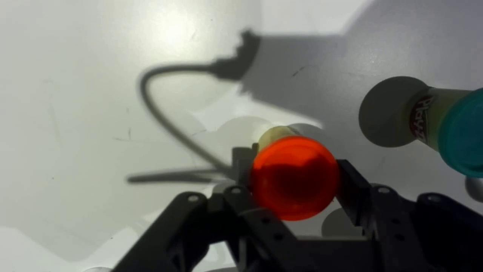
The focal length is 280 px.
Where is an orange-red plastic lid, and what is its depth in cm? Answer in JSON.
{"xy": [294, 178], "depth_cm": 15.5}
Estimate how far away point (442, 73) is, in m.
0.19
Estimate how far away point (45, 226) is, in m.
0.23
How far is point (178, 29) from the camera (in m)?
0.18
